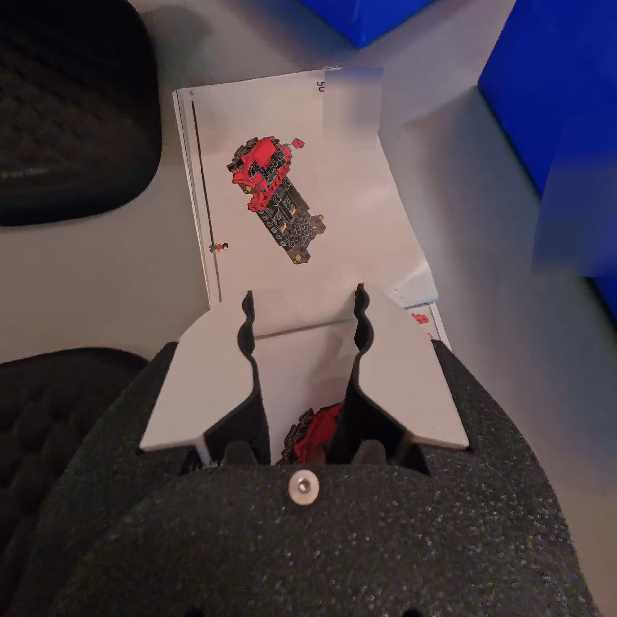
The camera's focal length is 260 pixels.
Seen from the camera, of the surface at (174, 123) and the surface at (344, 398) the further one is the surface at (174, 123).
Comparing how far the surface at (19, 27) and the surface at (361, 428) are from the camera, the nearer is the surface at (361, 428).
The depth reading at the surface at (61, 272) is 5.9 inches.
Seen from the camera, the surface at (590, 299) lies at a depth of 6.1 inches.
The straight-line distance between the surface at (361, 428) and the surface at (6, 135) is 9.6 inches.
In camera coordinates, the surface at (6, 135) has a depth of 5.9 inches.
